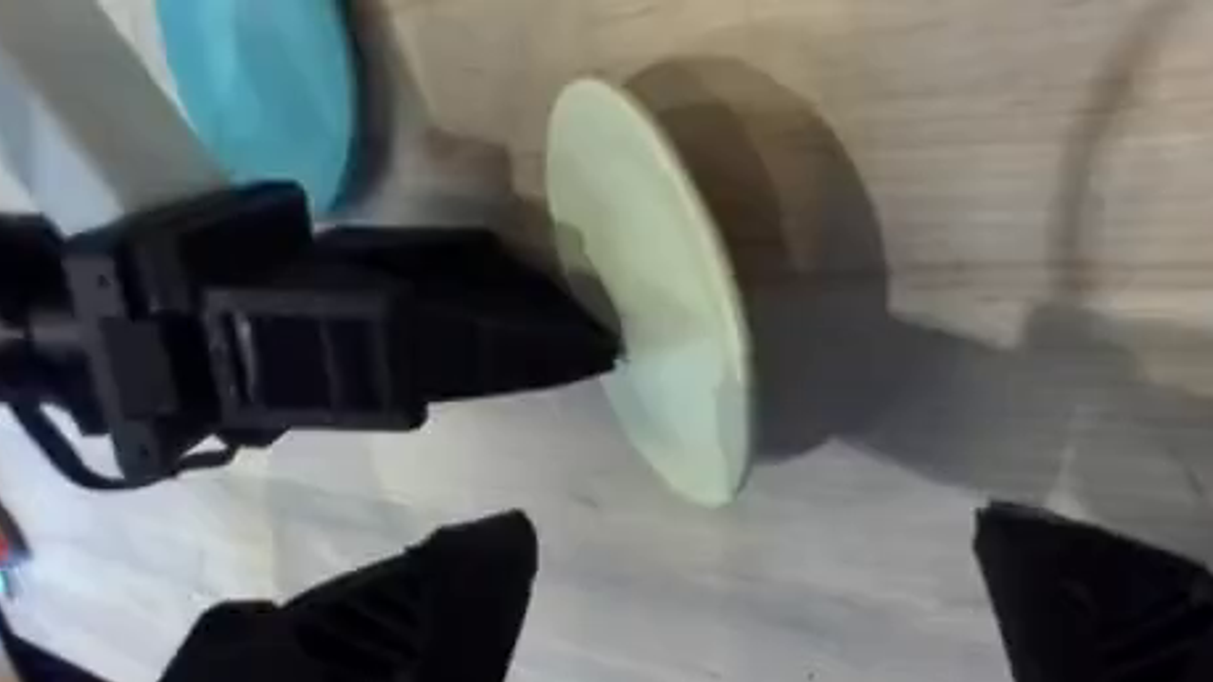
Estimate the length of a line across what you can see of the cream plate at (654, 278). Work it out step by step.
Actual span ~ 10.9 cm
Edge pixels: (583, 80), (729, 502)
Apparent span = sqrt((729 - 583)**2 + (502 - 80)**2) = 447 px
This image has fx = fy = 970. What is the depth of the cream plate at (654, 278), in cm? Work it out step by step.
Distance = focal length * actual span / apparent span = 970 * 10.9 / 447 = 23.7 cm
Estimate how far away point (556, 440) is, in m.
0.341
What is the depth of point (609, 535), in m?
0.345
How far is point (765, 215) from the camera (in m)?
0.256
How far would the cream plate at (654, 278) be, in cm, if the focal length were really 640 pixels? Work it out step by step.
Distance = focal length * actual span / apparent span = 640 * 10.9 / 447 = 15.6 cm
